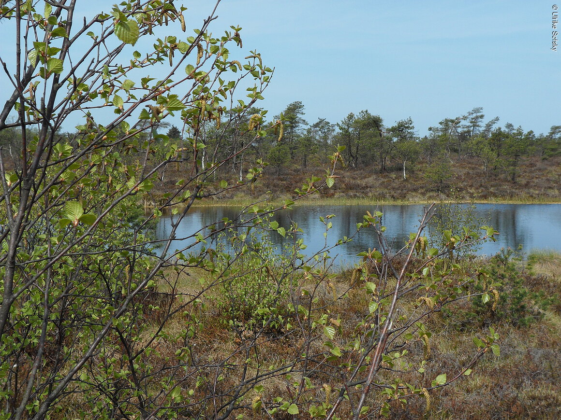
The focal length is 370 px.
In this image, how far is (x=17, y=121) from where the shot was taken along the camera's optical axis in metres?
1.23

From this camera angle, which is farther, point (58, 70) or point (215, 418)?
point (215, 418)

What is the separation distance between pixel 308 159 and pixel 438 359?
47324 mm

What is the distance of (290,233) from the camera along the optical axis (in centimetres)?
200

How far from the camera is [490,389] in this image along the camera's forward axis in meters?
3.36

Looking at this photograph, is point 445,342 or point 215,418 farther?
point 445,342

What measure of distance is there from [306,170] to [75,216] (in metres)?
44.9

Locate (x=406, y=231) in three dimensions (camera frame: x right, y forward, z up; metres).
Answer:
(5.39, 15.88, -0.92)

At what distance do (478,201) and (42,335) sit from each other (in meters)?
35.7

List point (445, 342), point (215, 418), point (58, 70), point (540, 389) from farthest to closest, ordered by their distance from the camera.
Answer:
point (445, 342), point (540, 389), point (215, 418), point (58, 70)

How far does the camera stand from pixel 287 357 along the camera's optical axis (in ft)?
13.2

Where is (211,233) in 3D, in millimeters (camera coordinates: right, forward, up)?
(-305, 1635, -105)

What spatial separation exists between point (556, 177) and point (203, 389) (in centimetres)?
4833

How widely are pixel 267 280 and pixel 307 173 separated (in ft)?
128

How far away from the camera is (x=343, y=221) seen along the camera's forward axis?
20.7m

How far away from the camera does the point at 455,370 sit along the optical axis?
3725 millimetres

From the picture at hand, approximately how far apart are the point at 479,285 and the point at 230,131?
13.7ft

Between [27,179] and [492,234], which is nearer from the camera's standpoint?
[27,179]

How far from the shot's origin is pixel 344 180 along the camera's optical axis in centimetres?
3950

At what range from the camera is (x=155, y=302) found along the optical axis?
543 cm

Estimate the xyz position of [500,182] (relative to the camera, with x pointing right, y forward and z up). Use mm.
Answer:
(22844, 38719, 2890)

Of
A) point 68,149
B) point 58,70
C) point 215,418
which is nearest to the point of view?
point 58,70

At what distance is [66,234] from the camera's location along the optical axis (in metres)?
1.63
